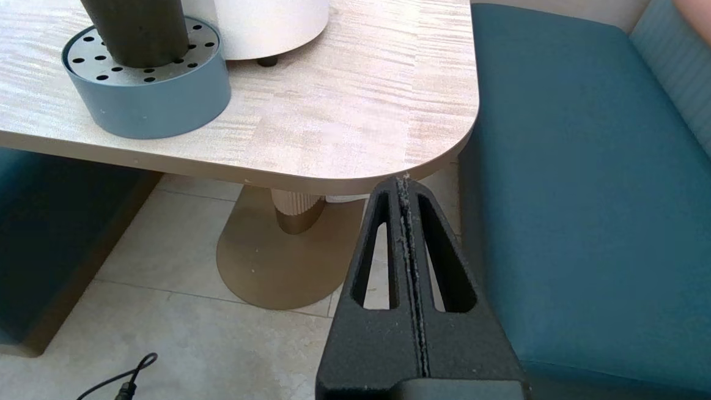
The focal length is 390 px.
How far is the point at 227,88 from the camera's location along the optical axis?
353mm

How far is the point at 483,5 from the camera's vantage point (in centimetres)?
120.6

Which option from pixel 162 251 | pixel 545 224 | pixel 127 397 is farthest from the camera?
pixel 162 251

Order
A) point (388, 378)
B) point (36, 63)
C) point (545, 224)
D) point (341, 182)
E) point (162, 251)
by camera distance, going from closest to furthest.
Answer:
point (388, 378) → point (341, 182) → point (36, 63) → point (545, 224) → point (162, 251)

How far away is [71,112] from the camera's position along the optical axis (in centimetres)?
34.2

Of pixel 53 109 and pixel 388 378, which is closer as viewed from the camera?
pixel 388 378

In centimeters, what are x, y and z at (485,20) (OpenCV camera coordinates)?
(38.0, -52.3, 113.9)

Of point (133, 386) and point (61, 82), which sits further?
point (133, 386)

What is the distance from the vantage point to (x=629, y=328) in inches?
21.13

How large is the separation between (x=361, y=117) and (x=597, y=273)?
47.9 centimetres

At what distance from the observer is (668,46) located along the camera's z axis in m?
1.043

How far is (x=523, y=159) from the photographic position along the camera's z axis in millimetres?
758

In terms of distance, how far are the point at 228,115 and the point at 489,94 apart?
0.712 m

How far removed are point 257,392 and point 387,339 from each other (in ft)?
2.984

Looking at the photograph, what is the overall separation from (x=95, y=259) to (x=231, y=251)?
329 mm

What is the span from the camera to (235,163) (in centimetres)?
31.6

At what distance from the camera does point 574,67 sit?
98.7 cm

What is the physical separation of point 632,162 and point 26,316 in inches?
50.15

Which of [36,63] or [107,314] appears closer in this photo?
[36,63]

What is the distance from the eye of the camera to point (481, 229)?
0.704m

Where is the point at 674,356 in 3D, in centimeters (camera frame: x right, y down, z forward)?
(43.6, 21.5, 51.5)

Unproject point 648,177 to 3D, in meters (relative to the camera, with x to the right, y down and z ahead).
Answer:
(0.568, -0.044, 0.740)

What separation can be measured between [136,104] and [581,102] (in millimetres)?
921
